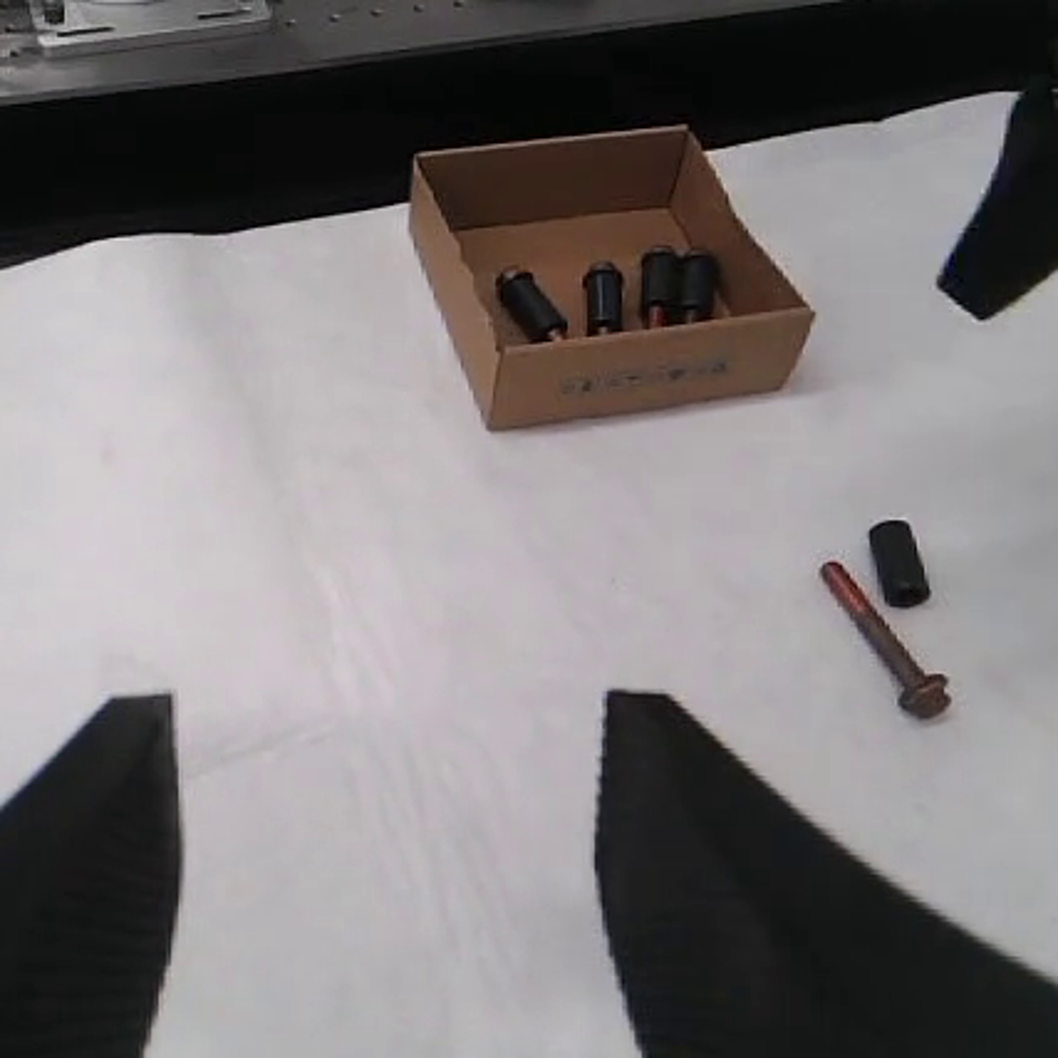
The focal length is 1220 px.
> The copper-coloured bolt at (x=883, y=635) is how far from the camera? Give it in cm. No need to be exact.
50 centimeters
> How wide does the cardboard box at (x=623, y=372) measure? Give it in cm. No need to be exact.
16 centimeters
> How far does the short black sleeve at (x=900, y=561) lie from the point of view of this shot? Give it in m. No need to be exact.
0.52 meters
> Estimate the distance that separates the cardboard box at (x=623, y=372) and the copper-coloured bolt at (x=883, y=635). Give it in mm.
158 millimeters
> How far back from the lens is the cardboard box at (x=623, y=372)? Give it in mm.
563 millimeters
